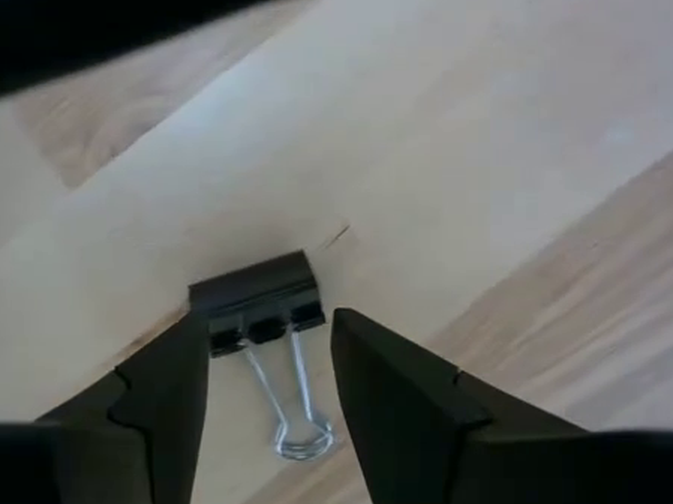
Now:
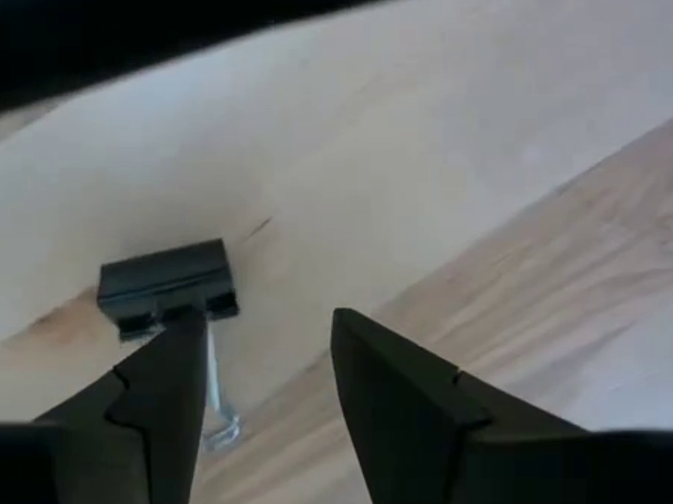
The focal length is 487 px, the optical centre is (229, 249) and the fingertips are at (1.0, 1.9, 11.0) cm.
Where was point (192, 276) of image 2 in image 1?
[275, 289]
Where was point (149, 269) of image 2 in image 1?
[233, 285]
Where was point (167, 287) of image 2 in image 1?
[251, 301]
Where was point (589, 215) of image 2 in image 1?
out of view
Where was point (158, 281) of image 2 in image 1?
[243, 296]
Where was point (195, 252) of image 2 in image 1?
[275, 265]
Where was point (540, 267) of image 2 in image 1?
[632, 255]
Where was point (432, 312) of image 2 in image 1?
[523, 307]
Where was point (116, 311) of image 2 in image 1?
[204, 327]
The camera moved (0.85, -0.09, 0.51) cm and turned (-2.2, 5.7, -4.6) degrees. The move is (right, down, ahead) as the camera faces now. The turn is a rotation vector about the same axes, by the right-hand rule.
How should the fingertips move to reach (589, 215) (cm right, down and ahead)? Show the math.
Same point in image 1: out of view, so can't triangulate
Depth by eye ≈ 13.3 cm
Right of the camera ≈ 10.0 cm
Down from the camera ≈ -1.0 cm
Offset = (right, down, depth) - fingertips = (10.0, -1.0, 13.3) - (1.0, 1.9, 11.0) = (9.0, -2.9, 2.3) cm
Would closing now pinch that exact spot? no
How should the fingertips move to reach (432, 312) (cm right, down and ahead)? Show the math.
Same point in image 1: (523, 307)
Lens distortion: small
Without the rotation = (523, 307) rotated by (2.2, -5.7, 4.6) degrees = (455, 306)
Disparity in x = 455 - 432 = 23 px
Pixels from centre = 455 - 229 = 226 px
Depth = (focal length · move right - pixels from centre · move ahead) / disparity = (487 · 0.85 - 226 · 0.51) / 23 = (413.95 - 115.26) / 23 = 298.69 / 23 = 13.0 cm
Right of the camera = (x - centre x) · depth / focal length = (432 - 229) · 13.0 / 487 = 5.4 cm
Down from the camera = (y - centre y) · depth / focal length = (312 - 249) · 13.0 / 487 = 1.7 cm
Offset = (right, down, depth) - fingertips = (5.4, 1.7, 13.0) - (1.0, 1.9, 11.0) = (4.4, -0.2, 2.0) cm
Would closing now pinch that exact spot? no
